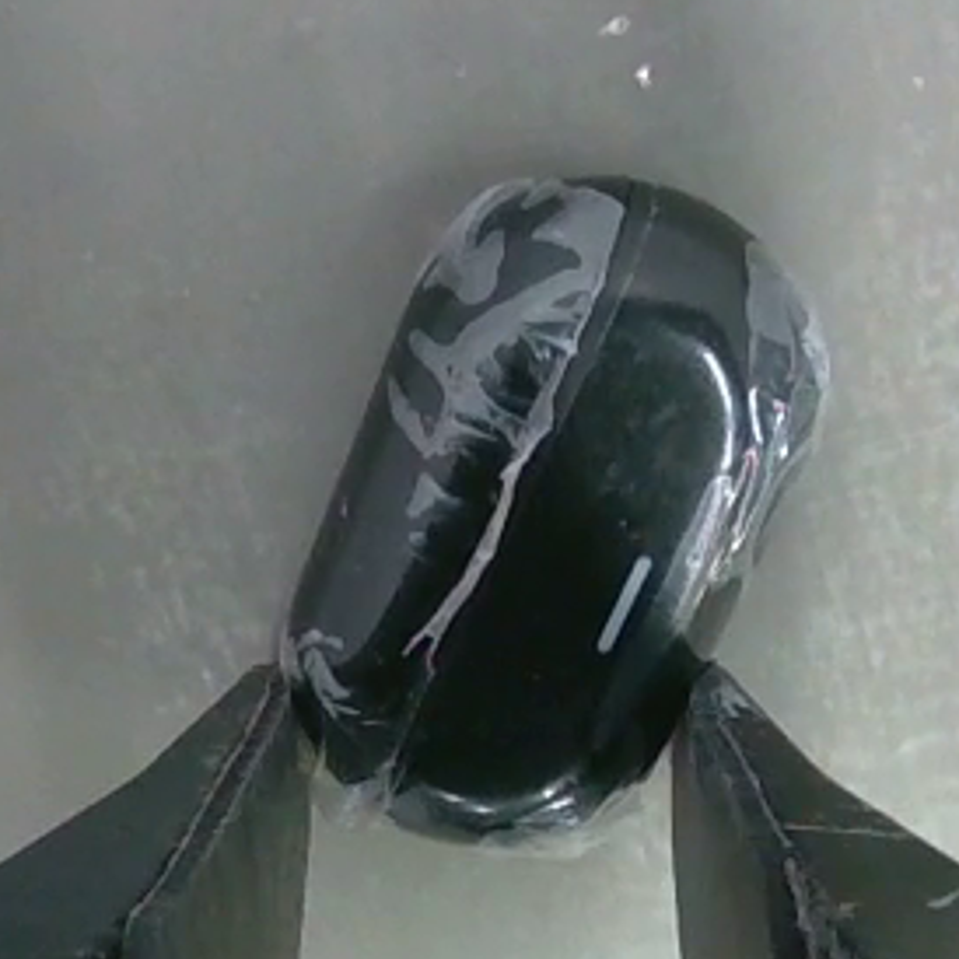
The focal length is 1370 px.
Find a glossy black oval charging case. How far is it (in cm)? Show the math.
Location: (554, 509)
Opposite edges: (392, 817), (693, 201)
Apparent span = sqrt((693 - 392)^2 + (817 - 201)^2) = 686 px
Actual span ≈ 6.4 cm
Depth = focal length * actual span / apparent span = 1370 * 6.4 / 686 = 12.8 cm
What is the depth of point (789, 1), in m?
0.127
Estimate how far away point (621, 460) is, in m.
0.119
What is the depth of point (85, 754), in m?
0.154
